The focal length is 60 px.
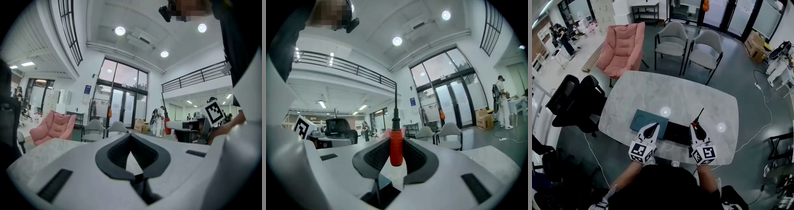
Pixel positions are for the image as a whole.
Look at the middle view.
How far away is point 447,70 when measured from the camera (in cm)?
253.8

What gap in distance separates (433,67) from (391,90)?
2.876 metres

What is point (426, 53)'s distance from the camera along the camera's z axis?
115.39 inches

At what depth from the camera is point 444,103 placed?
2682 millimetres

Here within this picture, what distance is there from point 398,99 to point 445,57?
4.040 m

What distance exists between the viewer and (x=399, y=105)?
4.055 meters

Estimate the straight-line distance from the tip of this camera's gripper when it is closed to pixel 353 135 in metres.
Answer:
0.800

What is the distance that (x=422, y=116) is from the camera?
10.296 ft

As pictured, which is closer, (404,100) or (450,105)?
(450,105)

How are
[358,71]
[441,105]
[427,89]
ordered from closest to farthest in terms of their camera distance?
[358,71] < [441,105] < [427,89]

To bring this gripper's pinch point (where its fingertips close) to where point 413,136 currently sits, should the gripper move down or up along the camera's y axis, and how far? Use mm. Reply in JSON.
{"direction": "down", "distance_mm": 691}

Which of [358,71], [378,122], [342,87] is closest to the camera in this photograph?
[342,87]

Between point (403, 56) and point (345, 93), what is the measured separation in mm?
4395

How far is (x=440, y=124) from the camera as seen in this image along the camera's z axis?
2.620 m

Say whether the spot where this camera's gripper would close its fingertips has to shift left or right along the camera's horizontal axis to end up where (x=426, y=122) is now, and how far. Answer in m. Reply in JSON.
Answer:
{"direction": "right", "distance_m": 1.524}

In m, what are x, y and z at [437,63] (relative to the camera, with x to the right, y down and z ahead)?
(2.421, -2.616, 2.877)

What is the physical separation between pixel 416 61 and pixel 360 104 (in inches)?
183.89

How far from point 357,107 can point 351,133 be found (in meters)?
4.103

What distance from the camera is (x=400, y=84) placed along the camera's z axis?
13.320 ft

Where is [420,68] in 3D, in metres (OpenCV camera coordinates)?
(1.531, -2.491, 3.523)

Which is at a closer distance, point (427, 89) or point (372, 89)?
point (372, 89)

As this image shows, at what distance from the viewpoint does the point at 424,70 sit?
337.8 centimetres

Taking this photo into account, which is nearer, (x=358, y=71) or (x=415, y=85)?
(x=358, y=71)

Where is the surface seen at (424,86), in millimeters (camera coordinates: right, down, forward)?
(1583, -1178, 3285)

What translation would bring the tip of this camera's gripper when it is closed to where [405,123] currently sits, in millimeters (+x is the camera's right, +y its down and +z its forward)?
(480, 958, 3512)

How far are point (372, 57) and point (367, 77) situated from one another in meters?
1.767

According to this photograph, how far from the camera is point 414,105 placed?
3.403 meters
